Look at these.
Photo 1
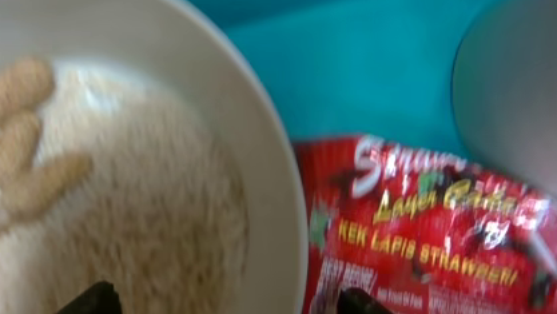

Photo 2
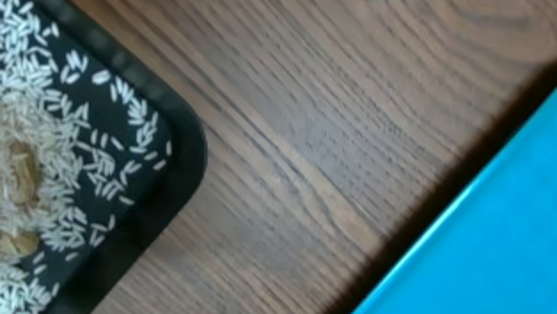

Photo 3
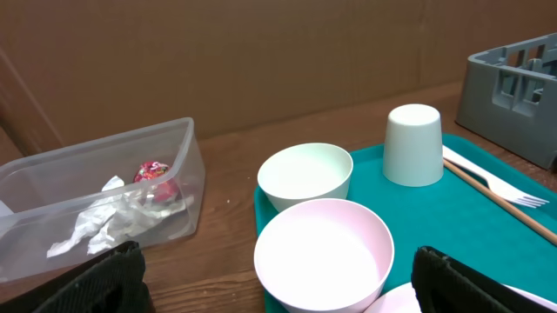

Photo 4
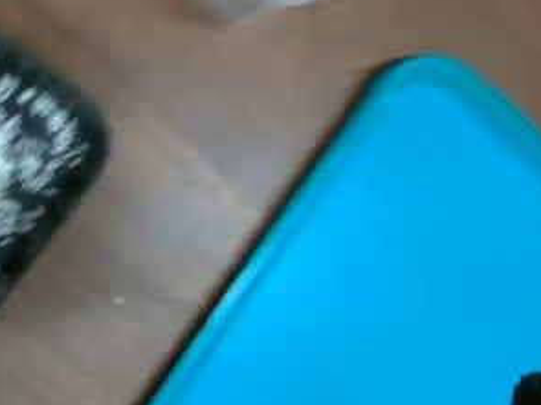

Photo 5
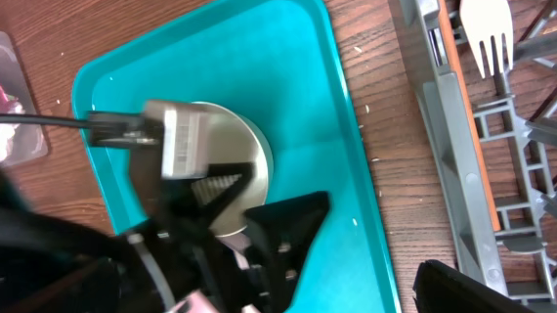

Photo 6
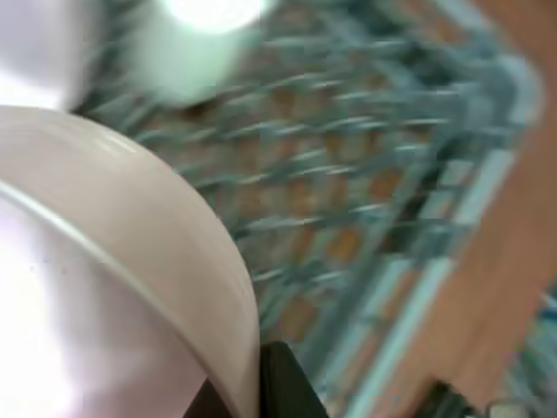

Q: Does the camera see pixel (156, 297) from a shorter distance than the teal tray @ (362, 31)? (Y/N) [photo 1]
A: Y
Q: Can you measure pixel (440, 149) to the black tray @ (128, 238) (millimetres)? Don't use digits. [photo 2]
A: one hundred fifty millimetres
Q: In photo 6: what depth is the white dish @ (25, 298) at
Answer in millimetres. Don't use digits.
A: one hundred thirteen millimetres
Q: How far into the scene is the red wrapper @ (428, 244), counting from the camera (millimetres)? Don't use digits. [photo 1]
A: one hundred eighteen millimetres
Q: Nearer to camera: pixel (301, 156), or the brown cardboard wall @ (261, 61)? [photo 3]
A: pixel (301, 156)
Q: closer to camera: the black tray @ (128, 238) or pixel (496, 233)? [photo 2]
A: the black tray @ (128, 238)
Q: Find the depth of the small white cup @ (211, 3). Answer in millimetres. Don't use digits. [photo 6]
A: three hundred fifty-eight millimetres
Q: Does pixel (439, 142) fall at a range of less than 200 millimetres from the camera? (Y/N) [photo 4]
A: N
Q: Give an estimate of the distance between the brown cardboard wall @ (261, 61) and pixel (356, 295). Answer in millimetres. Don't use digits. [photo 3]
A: four hundred fifty millimetres
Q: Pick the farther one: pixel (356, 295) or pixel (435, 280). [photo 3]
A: pixel (356, 295)
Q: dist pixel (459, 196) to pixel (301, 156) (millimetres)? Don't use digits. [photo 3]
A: one hundred ninety-nine millimetres
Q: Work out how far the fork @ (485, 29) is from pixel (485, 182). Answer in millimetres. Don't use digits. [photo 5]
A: ninety-eight millimetres
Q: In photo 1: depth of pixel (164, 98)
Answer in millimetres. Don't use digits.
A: one hundred twenty-one millimetres
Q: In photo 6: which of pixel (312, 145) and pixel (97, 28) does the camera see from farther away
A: pixel (312, 145)
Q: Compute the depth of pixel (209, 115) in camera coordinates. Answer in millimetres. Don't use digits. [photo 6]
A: three hundred forty-seven millimetres
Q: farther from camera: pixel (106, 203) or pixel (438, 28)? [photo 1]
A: pixel (438, 28)
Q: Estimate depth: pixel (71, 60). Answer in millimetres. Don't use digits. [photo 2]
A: two hundred thirty-three millimetres
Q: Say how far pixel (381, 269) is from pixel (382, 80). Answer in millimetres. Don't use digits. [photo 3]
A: four hundred sixty-one millimetres
